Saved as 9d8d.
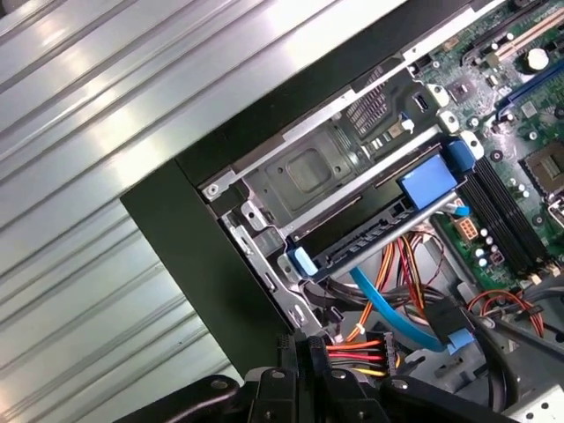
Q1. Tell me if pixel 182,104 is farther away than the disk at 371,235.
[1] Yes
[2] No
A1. [1] Yes

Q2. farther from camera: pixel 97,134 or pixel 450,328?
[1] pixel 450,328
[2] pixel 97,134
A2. [2] pixel 97,134

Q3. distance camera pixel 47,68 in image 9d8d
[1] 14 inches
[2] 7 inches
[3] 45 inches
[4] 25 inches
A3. [1] 14 inches

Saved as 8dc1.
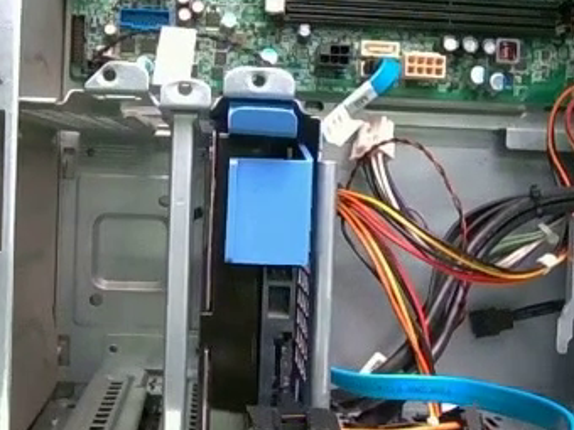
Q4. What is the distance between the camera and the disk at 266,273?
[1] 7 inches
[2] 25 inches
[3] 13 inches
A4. [1] 7 inches

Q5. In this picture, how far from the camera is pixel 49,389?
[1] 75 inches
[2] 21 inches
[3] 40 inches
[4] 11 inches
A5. [4] 11 inches

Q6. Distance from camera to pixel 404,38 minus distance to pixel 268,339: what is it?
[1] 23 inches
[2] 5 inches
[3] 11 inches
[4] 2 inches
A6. [2] 5 inches

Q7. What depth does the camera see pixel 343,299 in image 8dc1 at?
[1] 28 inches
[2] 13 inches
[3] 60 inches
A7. [2] 13 inches

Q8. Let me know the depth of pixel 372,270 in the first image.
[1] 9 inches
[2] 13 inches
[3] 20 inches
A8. [2] 13 inches

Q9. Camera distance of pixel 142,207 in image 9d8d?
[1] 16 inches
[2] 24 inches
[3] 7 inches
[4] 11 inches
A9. [3] 7 inches

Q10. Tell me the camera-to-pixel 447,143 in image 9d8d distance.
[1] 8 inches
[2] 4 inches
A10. [1] 8 inches

